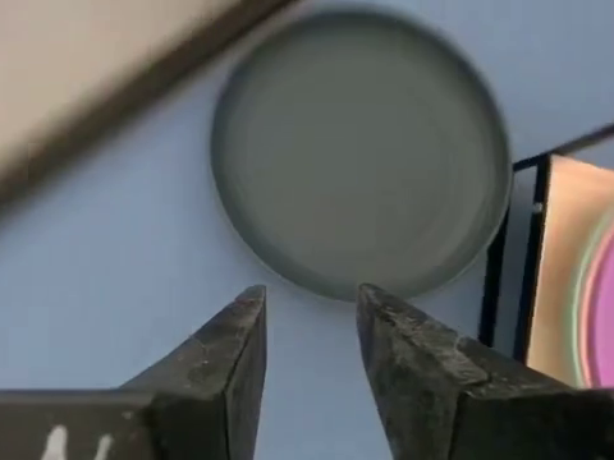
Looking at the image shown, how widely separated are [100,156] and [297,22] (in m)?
0.159

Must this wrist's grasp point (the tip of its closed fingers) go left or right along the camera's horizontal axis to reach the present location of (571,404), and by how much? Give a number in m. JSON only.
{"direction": "right", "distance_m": 0.022}

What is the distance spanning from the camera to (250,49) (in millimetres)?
279

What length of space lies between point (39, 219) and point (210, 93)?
5.60 inches

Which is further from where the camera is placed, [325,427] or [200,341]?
[325,427]

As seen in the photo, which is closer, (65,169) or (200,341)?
(200,341)

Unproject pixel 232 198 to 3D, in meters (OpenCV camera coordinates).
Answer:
(-0.048, -0.020, 0.259)

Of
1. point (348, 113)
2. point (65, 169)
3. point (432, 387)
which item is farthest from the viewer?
point (348, 113)

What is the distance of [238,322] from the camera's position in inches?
3.15

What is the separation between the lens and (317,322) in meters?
0.272

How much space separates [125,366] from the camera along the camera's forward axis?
0.249 m

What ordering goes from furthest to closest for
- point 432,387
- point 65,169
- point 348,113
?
1. point 348,113
2. point 65,169
3. point 432,387

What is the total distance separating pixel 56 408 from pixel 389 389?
0.066 m

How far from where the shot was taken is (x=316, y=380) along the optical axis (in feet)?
0.871

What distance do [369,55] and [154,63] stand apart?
153 millimetres

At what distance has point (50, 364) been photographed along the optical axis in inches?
9.51

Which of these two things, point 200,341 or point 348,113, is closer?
point 200,341

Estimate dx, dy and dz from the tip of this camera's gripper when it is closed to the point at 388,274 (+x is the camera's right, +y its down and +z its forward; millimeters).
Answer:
(51, 9, 166)

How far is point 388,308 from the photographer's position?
8.9 cm

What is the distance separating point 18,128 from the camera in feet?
0.889

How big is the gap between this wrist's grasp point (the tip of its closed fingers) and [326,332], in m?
0.169

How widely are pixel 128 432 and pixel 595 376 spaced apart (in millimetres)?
242

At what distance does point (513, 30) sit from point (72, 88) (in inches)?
13.30

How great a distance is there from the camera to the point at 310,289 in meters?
0.257

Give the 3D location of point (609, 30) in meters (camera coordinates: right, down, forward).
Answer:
(0.245, -0.162, 0.353)

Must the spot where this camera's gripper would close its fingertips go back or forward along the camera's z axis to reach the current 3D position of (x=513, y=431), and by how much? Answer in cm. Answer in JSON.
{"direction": "back", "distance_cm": 6.2}

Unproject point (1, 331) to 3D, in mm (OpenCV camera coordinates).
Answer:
(-189, 63, 240)
